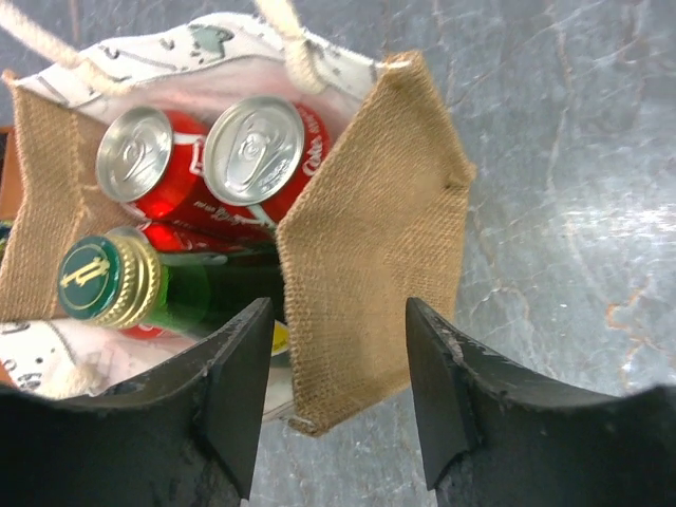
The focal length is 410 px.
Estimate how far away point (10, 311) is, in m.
0.195
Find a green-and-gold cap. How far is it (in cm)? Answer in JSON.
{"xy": [109, 274], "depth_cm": 11.4}
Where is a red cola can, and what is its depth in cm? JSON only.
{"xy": [268, 143], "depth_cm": 18.6}
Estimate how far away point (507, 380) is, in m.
0.078
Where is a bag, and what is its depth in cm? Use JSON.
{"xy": [370, 238], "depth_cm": 17.5}
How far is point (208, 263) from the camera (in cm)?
15.3
